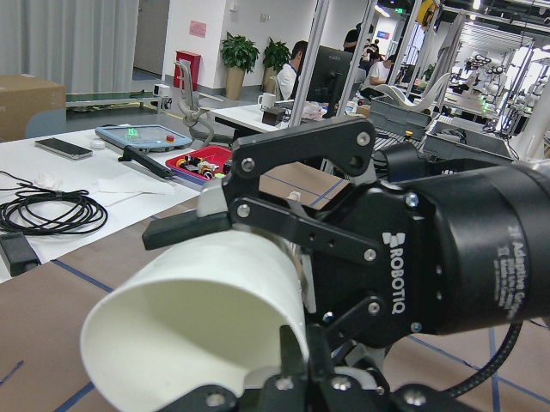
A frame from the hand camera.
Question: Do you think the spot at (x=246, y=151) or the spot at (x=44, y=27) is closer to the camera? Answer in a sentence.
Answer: The nearer one is the spot at (x=246, y=151).

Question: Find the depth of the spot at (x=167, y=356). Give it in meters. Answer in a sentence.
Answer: It's roughly 0.172 m from the lens.

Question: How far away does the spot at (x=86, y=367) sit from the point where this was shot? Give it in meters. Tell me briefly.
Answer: Somewhere near 0.148 m.

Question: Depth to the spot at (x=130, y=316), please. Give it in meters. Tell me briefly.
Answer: 0.161 m from the camera.

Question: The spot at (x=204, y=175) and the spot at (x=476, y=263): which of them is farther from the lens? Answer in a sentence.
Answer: It would be the spot at (x=204, y=175).

